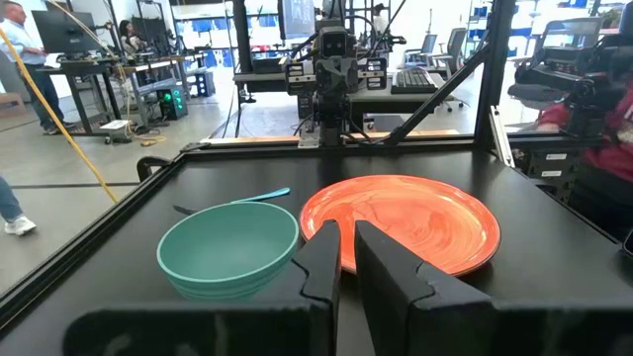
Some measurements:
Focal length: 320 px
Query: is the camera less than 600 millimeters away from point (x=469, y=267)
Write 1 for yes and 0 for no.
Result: 1
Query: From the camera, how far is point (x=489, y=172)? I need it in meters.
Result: Around 0.622 meters.
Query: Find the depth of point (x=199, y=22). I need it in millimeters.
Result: Around 4791 millimeters.
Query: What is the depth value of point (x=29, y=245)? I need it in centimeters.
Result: Around 193.6 centimeters.
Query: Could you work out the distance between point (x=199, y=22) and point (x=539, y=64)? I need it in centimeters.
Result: Around 507.8 centimeters.
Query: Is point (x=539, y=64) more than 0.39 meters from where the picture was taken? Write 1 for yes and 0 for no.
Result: 1
